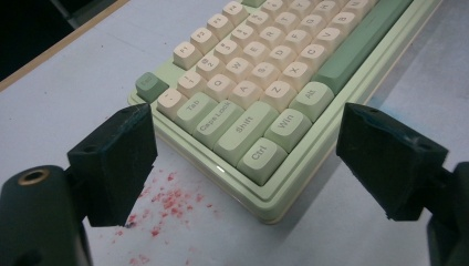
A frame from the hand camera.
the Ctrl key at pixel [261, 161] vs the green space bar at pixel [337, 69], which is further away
The green space bar

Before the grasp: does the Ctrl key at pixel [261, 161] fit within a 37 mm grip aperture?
Yes

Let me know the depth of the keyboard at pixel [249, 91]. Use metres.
0.150 m

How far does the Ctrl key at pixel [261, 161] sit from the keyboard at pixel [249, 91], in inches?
1.9 in

